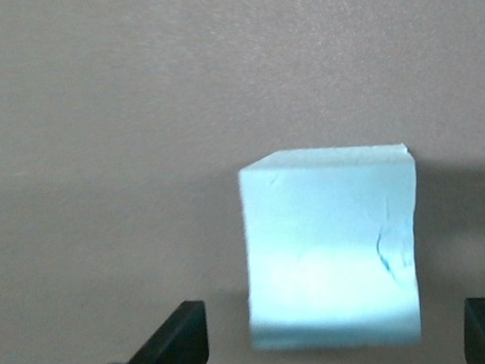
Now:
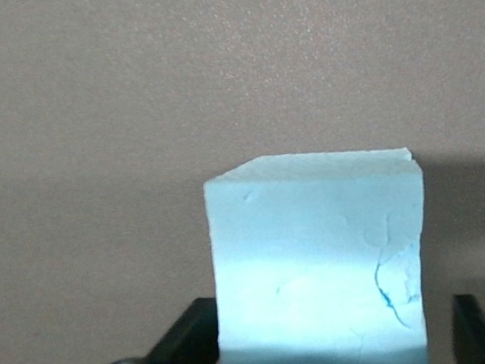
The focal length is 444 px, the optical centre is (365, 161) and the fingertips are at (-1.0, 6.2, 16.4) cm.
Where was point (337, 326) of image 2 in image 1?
[347, 289]
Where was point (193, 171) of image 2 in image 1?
[219, 164]
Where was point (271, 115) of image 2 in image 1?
[286, 116]
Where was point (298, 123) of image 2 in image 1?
[310, 123]
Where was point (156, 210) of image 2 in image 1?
[187, 197]
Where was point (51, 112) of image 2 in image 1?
[96, 113]
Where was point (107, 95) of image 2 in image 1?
[146, 98]
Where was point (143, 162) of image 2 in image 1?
[176, 156]
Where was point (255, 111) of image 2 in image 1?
[273, 112]
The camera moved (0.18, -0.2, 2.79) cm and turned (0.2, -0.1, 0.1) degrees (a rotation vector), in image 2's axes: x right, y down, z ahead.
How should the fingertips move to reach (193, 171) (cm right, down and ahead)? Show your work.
Match in image 1: (219, 164)
Lens distortion: small
With the camera's turn undone = (219, 164) rotated by (-0.2, 0.1, -0.1) degrees = (220, 166)
Disparity in x = 220 − 193 = 27 px
Pixels from centre = 220 − 365 = -145 px
Depth = (focal length × move right − pixels from centre × move ahead) ÷ disparity = (444 × 0.18 − (-145) × 2.79) ÷ 27 = (79.92 − (-404.55)) ÷ 27 = 484.47 ÷ 27 = 17.9 cm
Right of the camera = (x − centre x) × depth ÷ focal length = (193 − 365) × 17.9 ÷ 444 = -6.9 cm
Down from the camera = (y − centre y) × depth ÷ focal length = (171 − 161) × 17.9 ÷ 444 = 0.4 cm
From the fingertips = (right, down, depth) − fingertips = (-6.9, 0.4, 17.9) − (-1.0, 6.2, 16.4) = (-5.9, -5.8, 1.5) cm
Would the fingertips close on that exact spot? no
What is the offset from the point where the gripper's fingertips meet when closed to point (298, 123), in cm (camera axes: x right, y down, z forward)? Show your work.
Match in image 1: (310, 123)
Lens distortion: small
With the camera's turn undone = (310, 123) rotated by (-0.2, 0.1, -0.1) degrees = (311, 125)
Disparity in x = 311 − 298 = 13 px
Pixels from centre = 311 − 365 = -54 px
Depth = (focal length × move right − pixels from centre × move ahead) ÷ disparity = (444 × 0.18 − (-54) × 2.79) ÷ 13 = (79.92 − (-150.66)) ÷ 13 = 230.58 ÷ 13 = 17.7 cm
Right of the camera = (x − centre x) × depth ÷ focal length = (298 − 365) × 17.7 ÷ 444 = -2.7 cm
Down from the camera = (y − centre y) × depth ÷ focal length = (123 − 161) × 17.7 ÷ 444 = -1.5 cm
From the fingertips = (right, down, depth) − fingertips = (-2.7, -1.5, 17.7) − (-1.0, 6.2, 16.4) = (-1.7, -7.7, 1.3) cm
Would the fingertips close on that exact spot? no
